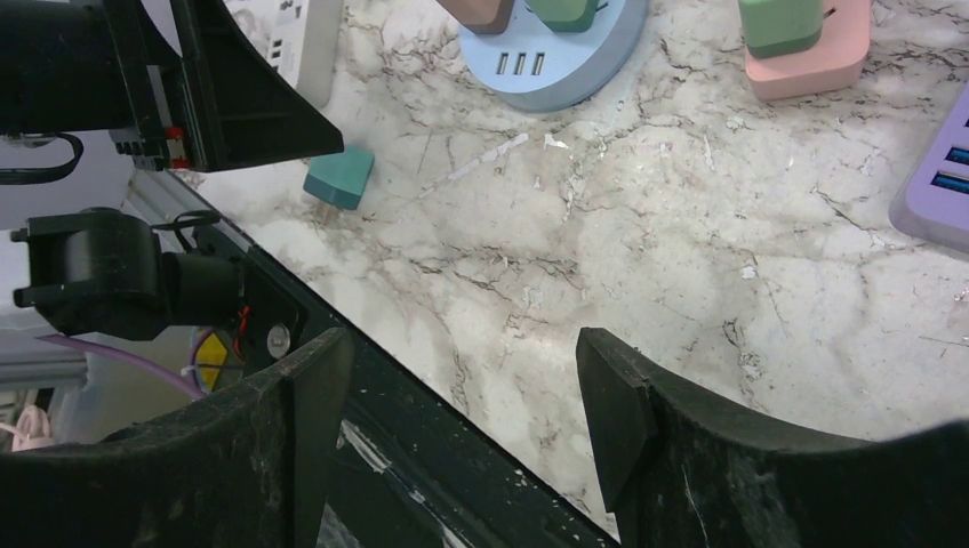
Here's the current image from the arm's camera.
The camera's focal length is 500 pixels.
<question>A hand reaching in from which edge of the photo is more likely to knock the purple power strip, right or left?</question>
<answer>right</answer>
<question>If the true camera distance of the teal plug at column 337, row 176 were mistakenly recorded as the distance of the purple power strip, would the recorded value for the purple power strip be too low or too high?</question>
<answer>too high</answer>
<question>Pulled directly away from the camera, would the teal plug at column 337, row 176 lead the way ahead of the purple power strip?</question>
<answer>yes</answer>
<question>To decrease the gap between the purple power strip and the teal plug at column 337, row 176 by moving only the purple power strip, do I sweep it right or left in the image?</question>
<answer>left</answer>
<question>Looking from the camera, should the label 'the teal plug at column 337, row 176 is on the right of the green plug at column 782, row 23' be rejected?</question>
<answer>yes</answer>
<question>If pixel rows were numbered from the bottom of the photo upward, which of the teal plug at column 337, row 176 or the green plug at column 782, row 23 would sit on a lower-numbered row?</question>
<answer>the teal plug</answer>
